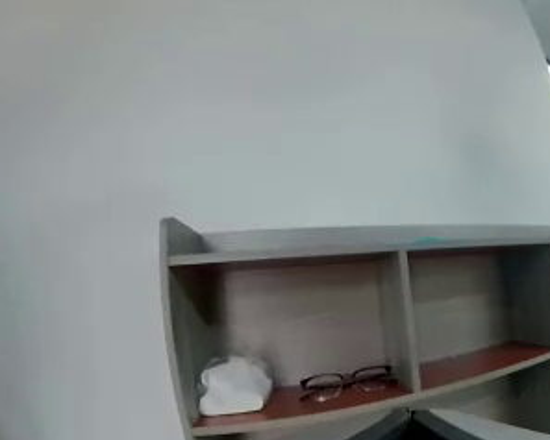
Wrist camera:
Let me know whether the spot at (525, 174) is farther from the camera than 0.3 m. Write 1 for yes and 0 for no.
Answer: 1
